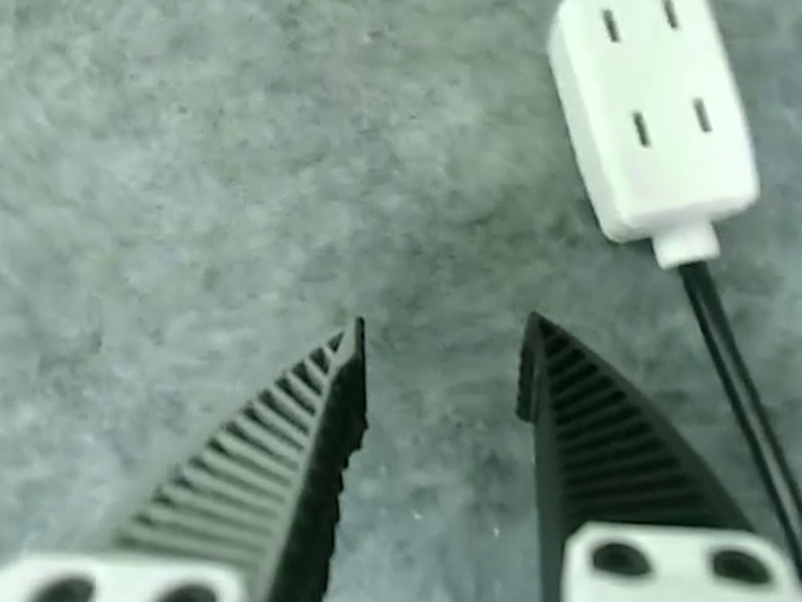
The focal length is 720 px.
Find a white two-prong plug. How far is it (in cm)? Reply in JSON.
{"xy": [651, 101], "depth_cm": 13.8}
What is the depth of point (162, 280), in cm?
15.5
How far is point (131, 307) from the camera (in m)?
0.154
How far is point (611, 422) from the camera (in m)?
0.100
